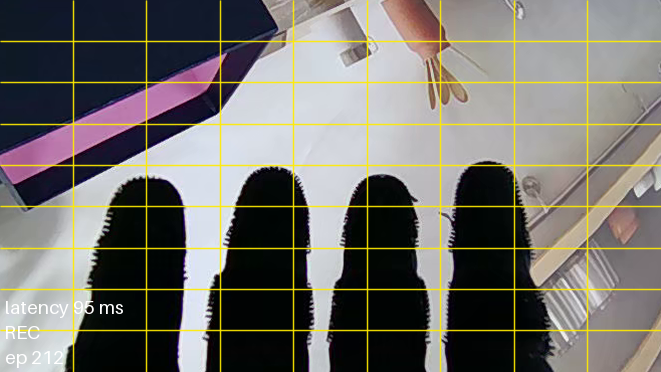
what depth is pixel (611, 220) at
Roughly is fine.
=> roughly 813 mm
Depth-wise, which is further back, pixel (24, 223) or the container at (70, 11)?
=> pixel (24, 223)
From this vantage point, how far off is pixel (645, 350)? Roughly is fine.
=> roughly 801 mm
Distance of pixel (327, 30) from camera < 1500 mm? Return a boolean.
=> true
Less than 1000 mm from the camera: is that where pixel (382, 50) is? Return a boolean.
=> true
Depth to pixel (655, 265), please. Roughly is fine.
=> roughly 836 mm
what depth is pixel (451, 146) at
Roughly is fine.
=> roughly 744 mm
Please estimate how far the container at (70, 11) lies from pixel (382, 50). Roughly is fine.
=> roughly 560 mm
